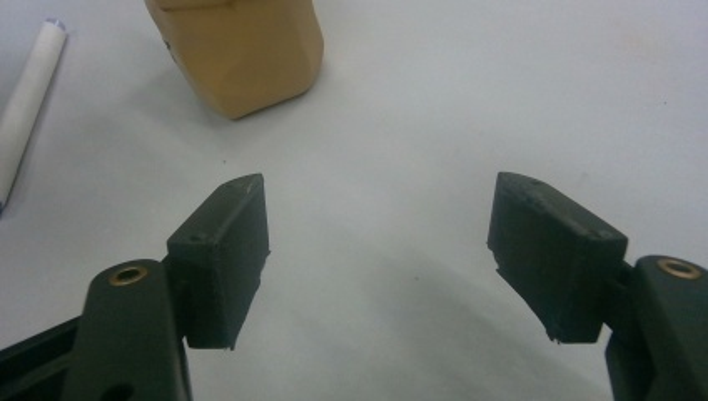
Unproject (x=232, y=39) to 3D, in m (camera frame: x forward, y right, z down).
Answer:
(0.144, -0.048, -0.064)

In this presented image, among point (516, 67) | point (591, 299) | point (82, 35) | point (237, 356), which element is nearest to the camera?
point (591, 299)

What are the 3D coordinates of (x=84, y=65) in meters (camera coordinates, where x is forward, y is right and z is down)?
(0.218, -0.163, -0.081)

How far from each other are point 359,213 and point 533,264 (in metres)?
0.077

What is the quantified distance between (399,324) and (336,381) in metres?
0.027

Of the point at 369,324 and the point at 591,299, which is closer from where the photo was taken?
the point at 591,299

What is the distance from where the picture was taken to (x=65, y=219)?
0.158 metres

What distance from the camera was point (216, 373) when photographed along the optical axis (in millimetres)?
119

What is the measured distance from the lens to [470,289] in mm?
127

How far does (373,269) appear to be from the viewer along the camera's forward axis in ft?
0.441

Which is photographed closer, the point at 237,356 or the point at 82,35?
the point at 237,356

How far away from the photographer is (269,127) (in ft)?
0.580

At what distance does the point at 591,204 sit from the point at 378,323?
0.095 meters

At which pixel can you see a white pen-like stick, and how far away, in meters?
(29, 92), 0.194 meters

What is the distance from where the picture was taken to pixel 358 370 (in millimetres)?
117

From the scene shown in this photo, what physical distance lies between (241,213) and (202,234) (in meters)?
0.013

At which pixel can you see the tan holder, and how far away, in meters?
[246, 54], 0.151 meters

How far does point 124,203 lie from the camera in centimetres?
16.0

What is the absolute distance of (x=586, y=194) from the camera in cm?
14.3
